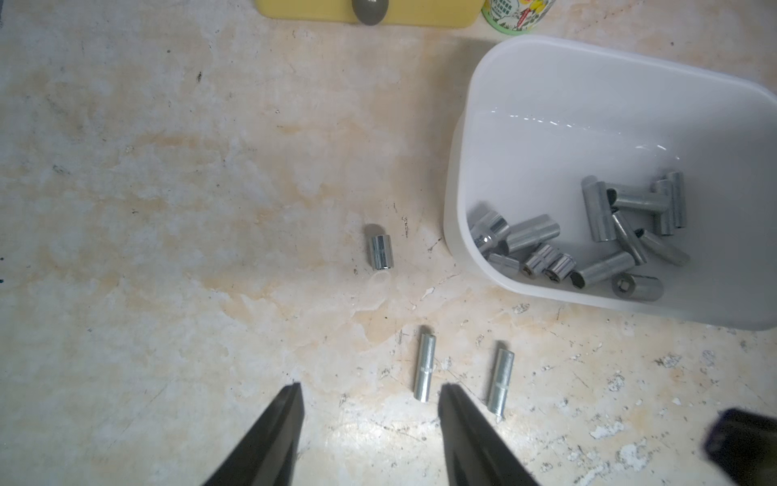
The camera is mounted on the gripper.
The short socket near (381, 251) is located 12.6 centimeters from the end effector's fingertips.
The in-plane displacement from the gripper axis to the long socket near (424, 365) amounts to 3.6 centimeters right and 8.8 centimeters down.
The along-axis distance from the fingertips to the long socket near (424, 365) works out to 8.8 centimeters.
